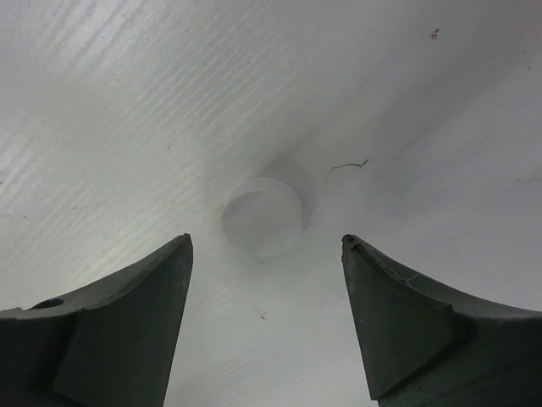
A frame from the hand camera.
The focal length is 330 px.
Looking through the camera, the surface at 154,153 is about 6 in away.
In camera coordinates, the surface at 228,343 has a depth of 9 in.
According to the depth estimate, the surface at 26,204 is 7 in from the camera.
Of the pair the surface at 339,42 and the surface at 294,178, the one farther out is the surface at 294,178.
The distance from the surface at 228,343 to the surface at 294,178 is 5 in.
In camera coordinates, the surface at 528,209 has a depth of 6 in.
